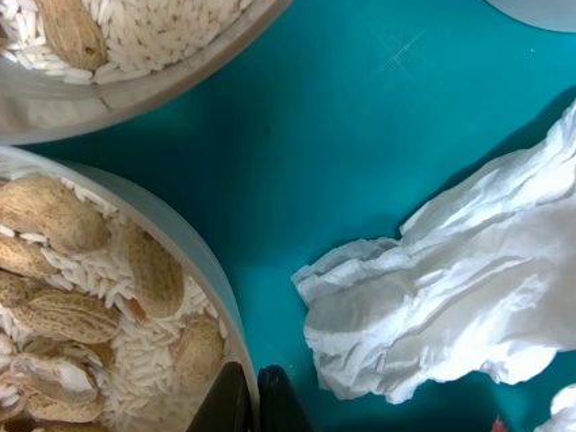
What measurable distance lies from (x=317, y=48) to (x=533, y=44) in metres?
0.050

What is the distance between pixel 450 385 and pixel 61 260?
4.44 inches

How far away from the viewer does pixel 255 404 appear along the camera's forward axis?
3.18 inches

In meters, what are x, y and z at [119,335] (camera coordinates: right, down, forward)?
(-0.046, 0.033, 0.116)

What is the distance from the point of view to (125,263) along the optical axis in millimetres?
110

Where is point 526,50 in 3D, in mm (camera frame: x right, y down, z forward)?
(55, -38, 107)

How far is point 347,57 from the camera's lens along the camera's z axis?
108 mm

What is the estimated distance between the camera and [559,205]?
10.4cm

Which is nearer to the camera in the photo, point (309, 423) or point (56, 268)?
point (309, 423)

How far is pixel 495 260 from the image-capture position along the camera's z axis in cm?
10.7

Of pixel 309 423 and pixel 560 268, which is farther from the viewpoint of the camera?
pixel 560 268

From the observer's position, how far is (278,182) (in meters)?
0.115

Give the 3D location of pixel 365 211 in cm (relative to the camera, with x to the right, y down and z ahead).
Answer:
(2.0, -0.1, 11.6)

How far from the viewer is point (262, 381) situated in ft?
0.274

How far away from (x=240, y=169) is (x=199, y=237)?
21 mm

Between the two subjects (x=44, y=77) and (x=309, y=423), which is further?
(x=44, y=77)

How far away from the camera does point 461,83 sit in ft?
0.357

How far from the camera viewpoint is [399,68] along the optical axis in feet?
0.355

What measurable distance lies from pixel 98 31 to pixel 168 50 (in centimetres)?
1.7

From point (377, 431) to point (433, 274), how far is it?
0.191ft

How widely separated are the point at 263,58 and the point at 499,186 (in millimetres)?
62
